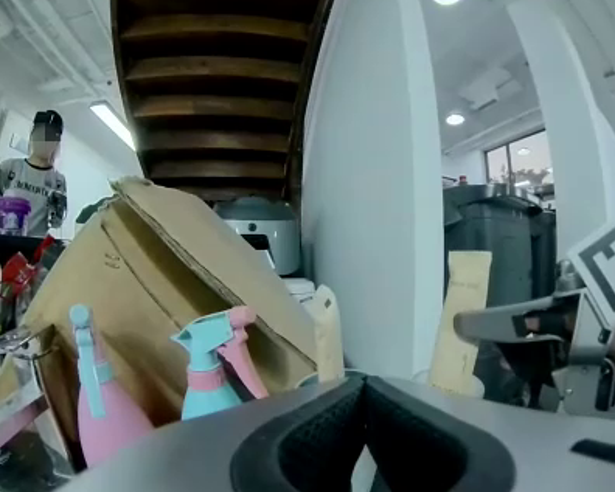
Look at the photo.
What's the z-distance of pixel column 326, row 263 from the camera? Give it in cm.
about 138 centimeters

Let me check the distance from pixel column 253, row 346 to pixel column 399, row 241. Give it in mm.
about 490 millimeters

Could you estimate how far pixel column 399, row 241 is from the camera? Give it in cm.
about 59 centimeters

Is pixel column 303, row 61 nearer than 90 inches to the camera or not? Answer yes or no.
yes

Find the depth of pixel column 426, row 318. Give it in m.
about 0.52 meters

